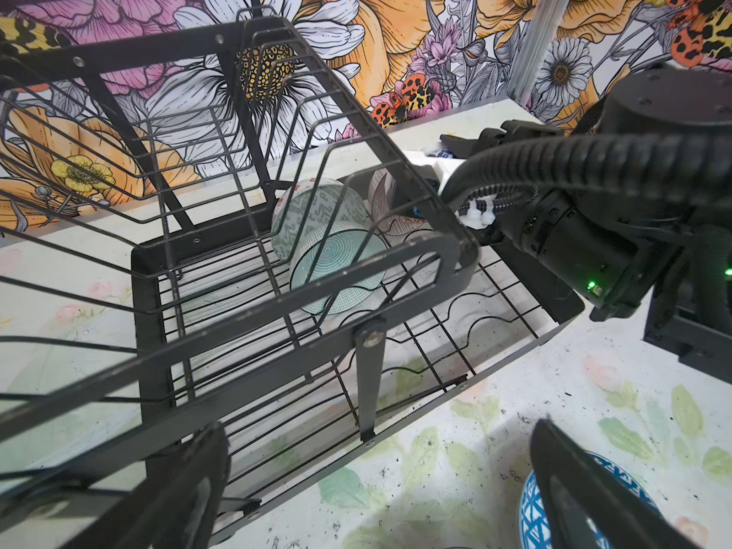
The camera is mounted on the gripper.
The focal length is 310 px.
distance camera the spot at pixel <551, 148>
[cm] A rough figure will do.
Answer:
8 cm
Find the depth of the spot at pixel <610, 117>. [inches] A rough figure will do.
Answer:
5 in
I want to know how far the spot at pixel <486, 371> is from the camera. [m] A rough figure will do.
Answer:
0.32 m
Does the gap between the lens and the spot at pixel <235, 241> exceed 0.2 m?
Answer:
yep
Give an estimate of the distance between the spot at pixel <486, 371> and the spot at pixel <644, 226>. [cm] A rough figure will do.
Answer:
21 cm
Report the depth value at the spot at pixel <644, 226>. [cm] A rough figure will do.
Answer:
15 cm
